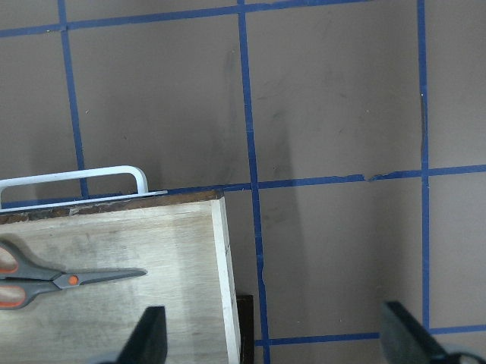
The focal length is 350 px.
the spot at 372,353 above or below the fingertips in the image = Below.
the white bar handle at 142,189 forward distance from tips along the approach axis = 8.2 inches.
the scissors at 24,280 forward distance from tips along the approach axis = 9.2 inches.
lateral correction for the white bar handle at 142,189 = Left.
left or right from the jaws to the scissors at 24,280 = Left.
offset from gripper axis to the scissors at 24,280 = 10.4 inches left, then 3.0 inches down.
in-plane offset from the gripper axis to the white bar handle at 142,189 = 4.7 inches left, then 1.3 inches up.
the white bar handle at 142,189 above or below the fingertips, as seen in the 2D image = Above.
